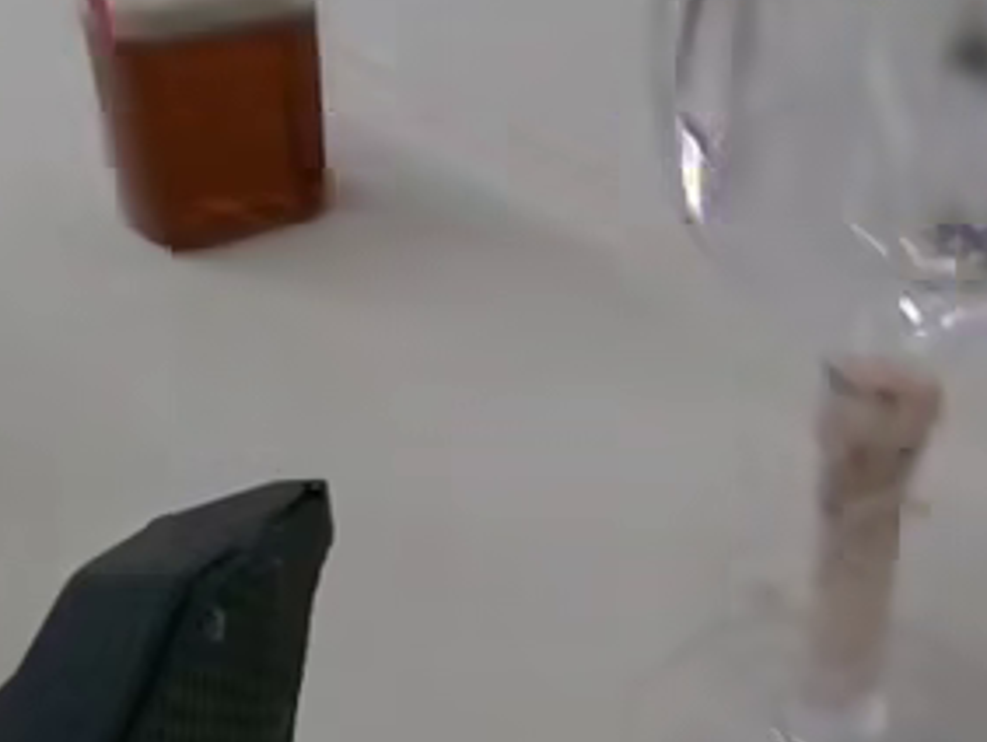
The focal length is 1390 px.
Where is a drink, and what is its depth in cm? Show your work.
Position in the image: (211, 103)
Endpoints: (203, 15), (221, 242)
Apparent span = √((221 − 203)² + (242 − 15)²) = 228 px
True span ≈ 6.4 cm
Distance from the camera = focal length × true span ÷ apparent span = 1390 × 6.4 ÷ 228 = 39.0 cm
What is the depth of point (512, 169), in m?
0.447
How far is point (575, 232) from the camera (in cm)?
41.0
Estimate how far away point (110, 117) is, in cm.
38.0
